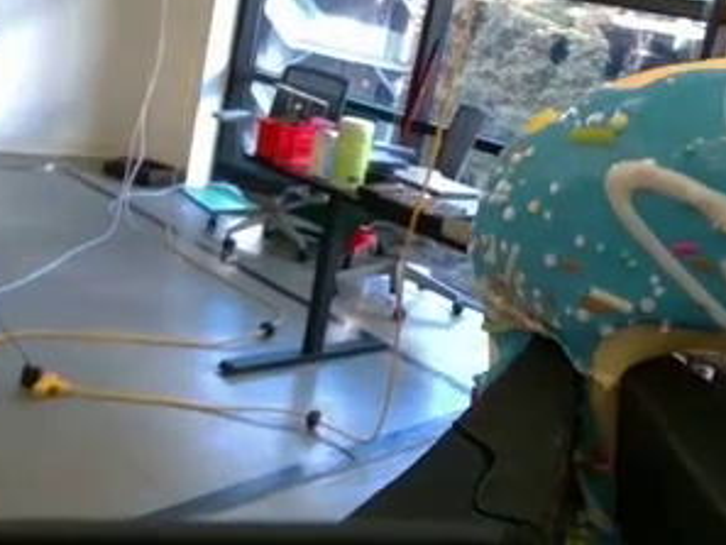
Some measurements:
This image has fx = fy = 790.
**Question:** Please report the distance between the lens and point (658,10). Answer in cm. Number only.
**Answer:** 330.8

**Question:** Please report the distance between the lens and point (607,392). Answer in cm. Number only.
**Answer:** 8.7

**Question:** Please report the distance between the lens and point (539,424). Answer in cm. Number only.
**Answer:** 7.5

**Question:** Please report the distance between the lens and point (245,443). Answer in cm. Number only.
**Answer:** 261.1

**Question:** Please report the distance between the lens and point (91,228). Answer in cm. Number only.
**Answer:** 450.9

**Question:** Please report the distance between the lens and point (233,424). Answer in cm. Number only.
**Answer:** 272.2

